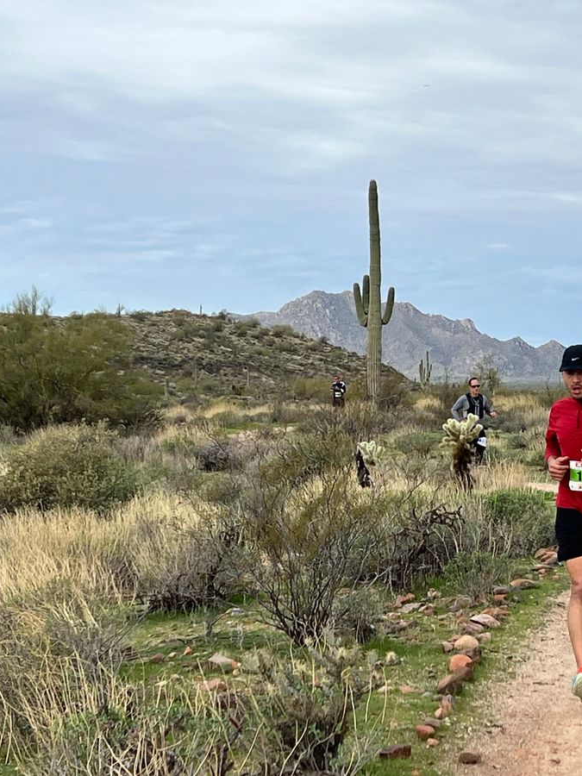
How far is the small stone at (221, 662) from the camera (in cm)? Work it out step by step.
Edge pixels: (210, 657), (238, 668)
Actual size ≈ 21.2 cm
Apparent size = sqrt((238 - 210)^2 + (668 - 657)^2) = 30 px
Focal length ≈ 930 px
Distance from the camera = focal length * actual size / apparent size = 930 * 21.2 / 30 = 657.2 cm
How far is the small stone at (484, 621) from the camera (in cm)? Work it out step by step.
Edge pixels: (470, 616), (500, 624)
Actual size ≈ 25.2 cm
Apparent size = sqrt((500 - 470)^2 + (624 - 616)^2) = 31 px
Distance from the camera = focal length * actual size / apparent size = 930 * 25.2 / 31 = 756.0 cm
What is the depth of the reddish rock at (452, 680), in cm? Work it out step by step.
Edge pixels: (437, 684), (471, 677)
Actual size ≈ 22.3 cm
Apparent size = sqrt((471 - 437)^2 + (684 - 677)^2) = 35 px
Distance from the camera = focal length * actual size / apparent size = 930 * 22.3 / 35 = 592.5 cm
